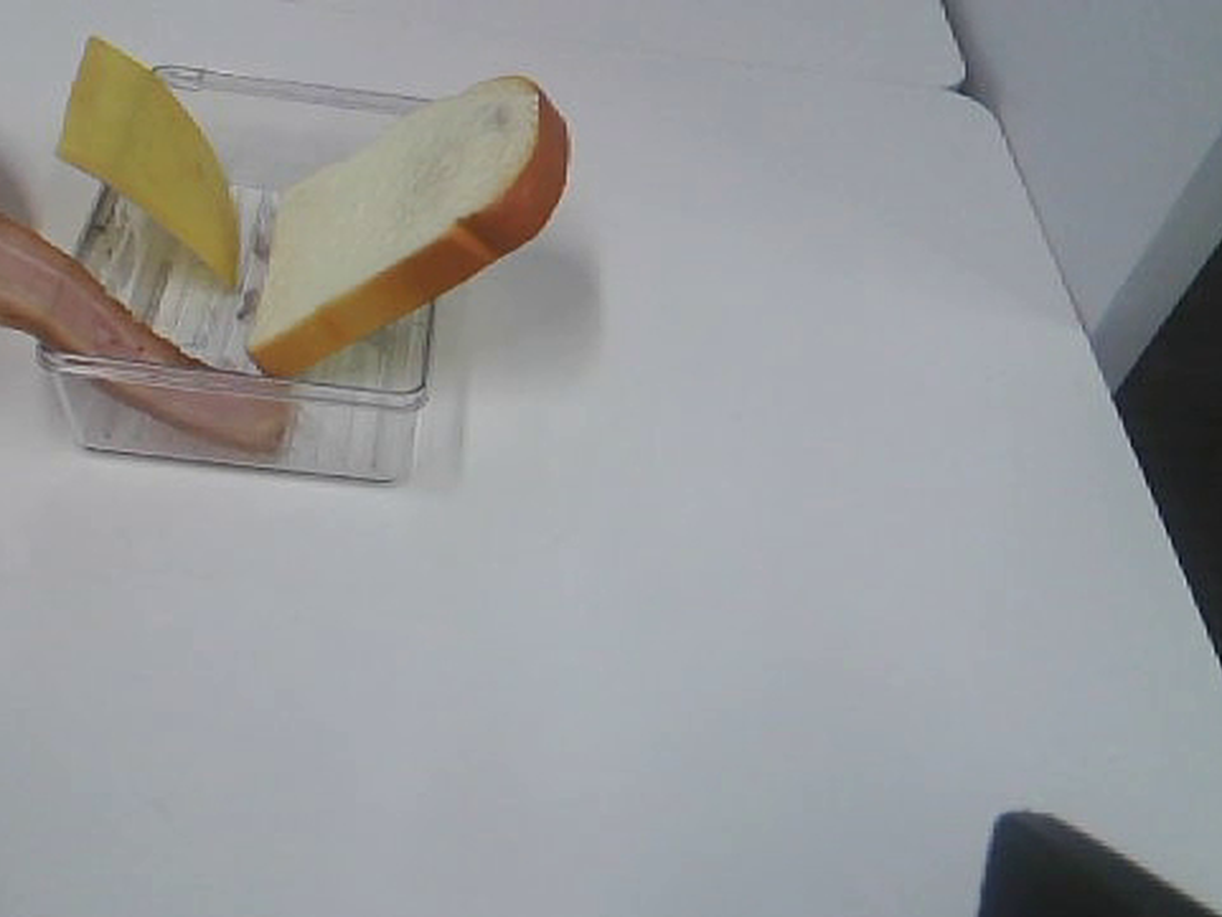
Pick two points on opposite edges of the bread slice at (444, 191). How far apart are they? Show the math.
Actual size: about 13.1 cm
Endpoints: (257, 308), (562, 119)
Size in the image = sqrt((562 - 257)^2 + (308 - 119)^2) = 359 px
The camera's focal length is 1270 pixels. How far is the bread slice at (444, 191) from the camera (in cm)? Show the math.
Depth = focal length * actual size / size in the image = 1270 * 13.1 / 359 = 46.3 cm
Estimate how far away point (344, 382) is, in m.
0.479
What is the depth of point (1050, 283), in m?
0.565
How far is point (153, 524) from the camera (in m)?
0.439
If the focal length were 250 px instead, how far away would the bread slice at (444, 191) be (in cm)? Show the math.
Depth = focal length * actual size / size in the image = 250 * 13.1 / 359 = 9.1 cm
